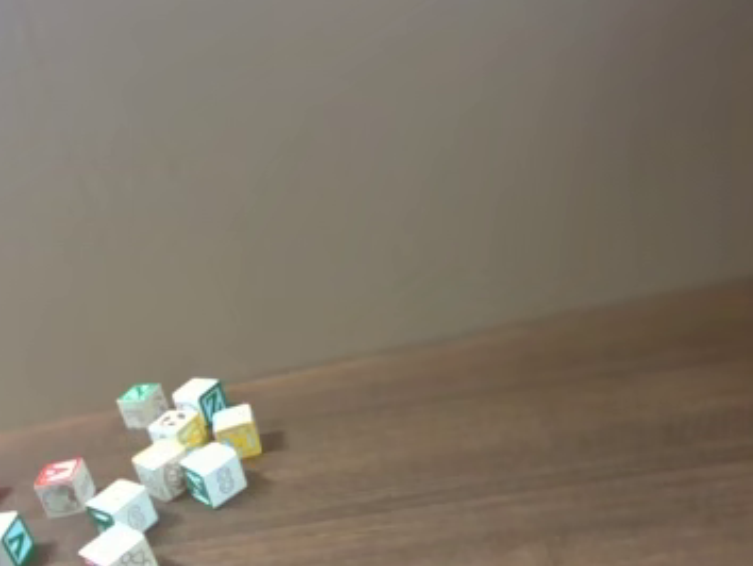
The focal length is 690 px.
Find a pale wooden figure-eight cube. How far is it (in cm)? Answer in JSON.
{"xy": [64, 488], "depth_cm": 49.6}
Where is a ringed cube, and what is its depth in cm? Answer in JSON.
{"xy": [118, 554], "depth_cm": 39.7}
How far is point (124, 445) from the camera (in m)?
0.587
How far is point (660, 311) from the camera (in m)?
0.569
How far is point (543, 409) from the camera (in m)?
0.478
